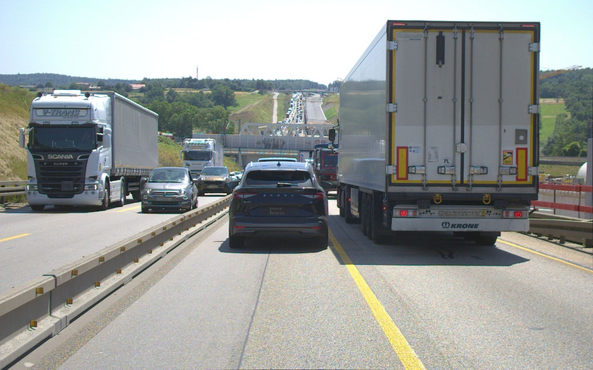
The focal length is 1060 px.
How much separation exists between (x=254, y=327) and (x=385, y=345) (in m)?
1.53

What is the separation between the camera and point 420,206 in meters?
17.6

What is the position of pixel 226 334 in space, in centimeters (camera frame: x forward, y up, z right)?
(950, -137, -61)

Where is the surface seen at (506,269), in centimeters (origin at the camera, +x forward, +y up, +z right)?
(1583, -131, 317)

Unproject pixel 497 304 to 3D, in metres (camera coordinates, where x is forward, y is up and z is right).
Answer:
(11.67, -1.35, 2.24)

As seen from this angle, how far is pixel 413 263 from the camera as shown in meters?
16.5

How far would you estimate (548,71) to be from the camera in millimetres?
17444

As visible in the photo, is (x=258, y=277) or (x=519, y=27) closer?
(x=258, y=277)

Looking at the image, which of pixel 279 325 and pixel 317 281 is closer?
pixel 279 325

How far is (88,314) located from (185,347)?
2132mm

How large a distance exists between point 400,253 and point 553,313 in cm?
758

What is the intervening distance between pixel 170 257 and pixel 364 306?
6347mm

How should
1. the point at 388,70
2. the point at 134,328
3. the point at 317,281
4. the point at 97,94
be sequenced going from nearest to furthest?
the point at 134,328, the point at 317,281, the point at 388,70, the point at 97,94

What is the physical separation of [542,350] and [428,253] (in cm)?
960

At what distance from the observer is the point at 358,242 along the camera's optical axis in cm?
2077

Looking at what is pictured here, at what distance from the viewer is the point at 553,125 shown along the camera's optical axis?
57.4 feet

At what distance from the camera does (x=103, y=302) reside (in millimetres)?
11315

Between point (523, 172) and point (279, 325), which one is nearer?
point (279, 325)

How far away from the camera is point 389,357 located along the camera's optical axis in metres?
8.42

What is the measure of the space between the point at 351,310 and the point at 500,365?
319 cm

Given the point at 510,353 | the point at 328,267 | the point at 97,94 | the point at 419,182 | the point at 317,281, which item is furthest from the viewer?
the point at 97,94

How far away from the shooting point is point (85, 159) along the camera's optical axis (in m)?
34.6

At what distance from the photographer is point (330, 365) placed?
8.08 meters
